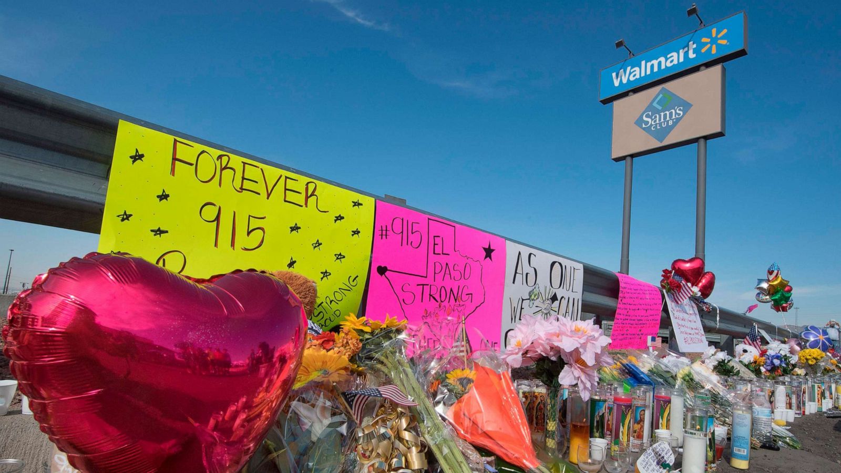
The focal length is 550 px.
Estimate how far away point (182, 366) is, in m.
0.836
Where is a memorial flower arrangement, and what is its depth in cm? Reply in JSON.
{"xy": [485, 407], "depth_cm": 157.6}
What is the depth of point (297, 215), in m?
1.584
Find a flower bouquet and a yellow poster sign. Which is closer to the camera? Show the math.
Flower bouquet: pixel (559, 358), depth: about 181.4 cm
Yellow poster sign: pixel (235, 217), depth: about 145.2 cm
Comparison: 145.2 < 181.4
Answer: yellow poster sign
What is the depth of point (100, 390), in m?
0.800
